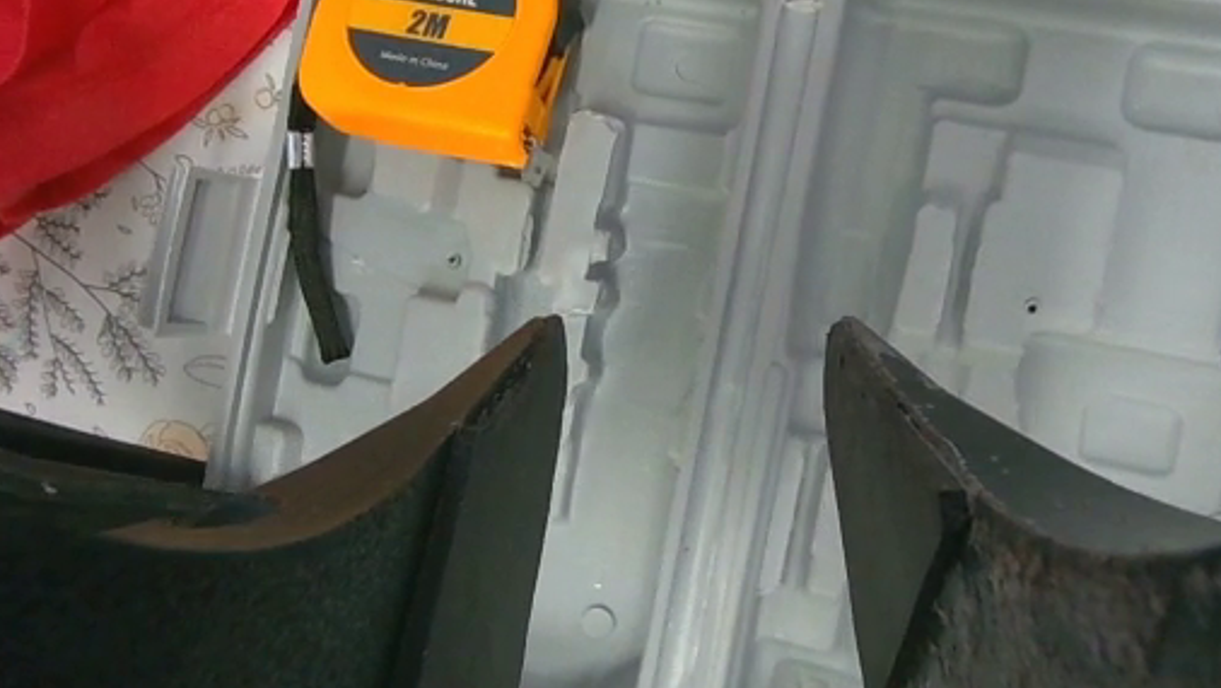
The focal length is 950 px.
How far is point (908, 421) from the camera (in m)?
0.098
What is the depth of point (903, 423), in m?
0.098
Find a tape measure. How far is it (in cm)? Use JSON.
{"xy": [442, 30], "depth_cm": 21.4}
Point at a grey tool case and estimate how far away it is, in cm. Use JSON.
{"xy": [1099, 182], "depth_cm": 21.9}
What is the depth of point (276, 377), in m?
0.240
